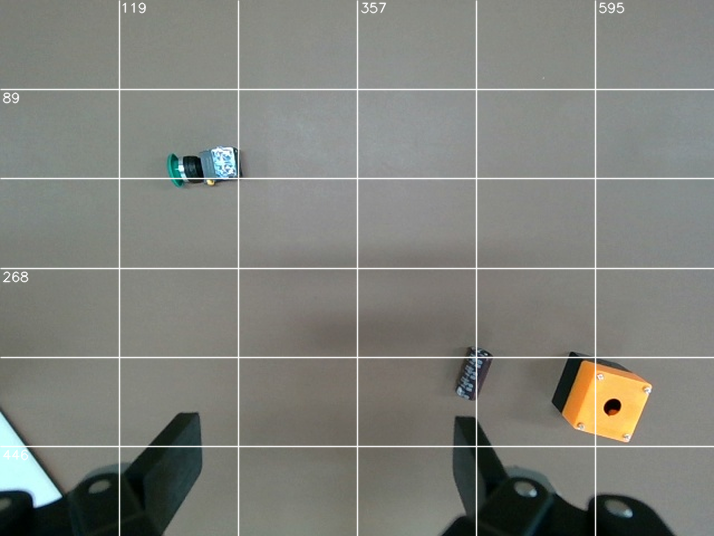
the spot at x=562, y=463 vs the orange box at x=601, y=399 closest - The orange box at x=601, y=399.
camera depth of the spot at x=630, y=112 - 51 cm.
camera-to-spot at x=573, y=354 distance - 55 cm.
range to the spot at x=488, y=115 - 51 cm.
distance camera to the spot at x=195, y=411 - 58 cm.
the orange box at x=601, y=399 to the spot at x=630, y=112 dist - 34 cm.
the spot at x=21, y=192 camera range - 53 cm.
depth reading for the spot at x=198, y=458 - 15 cm.
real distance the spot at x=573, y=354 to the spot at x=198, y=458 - 52 cm.
